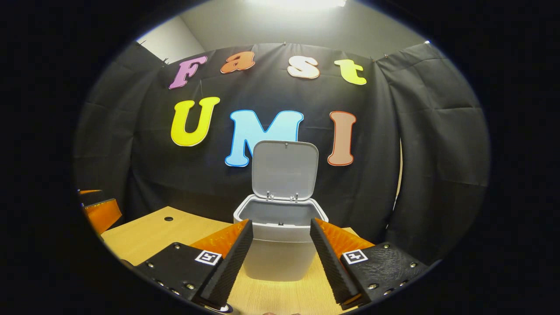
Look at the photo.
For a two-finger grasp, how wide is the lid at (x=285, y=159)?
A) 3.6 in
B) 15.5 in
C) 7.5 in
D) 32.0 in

C

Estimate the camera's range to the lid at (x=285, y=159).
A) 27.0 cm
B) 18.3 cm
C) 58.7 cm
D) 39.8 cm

D

